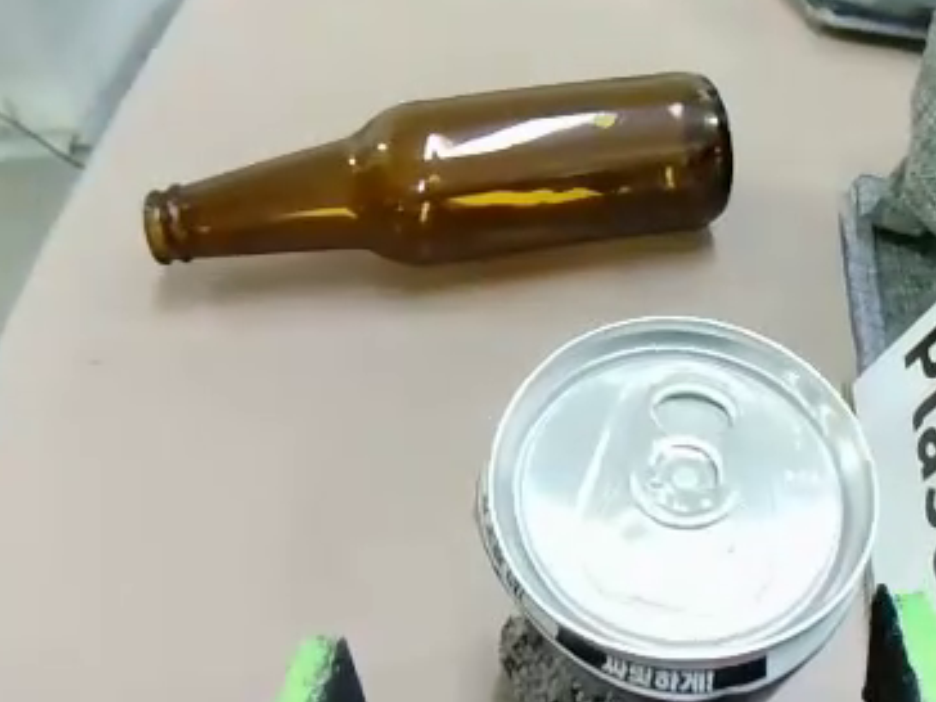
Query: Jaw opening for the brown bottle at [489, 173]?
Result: approximately 5.3 cm
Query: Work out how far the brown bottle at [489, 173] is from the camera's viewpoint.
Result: approximately 28.0 cm
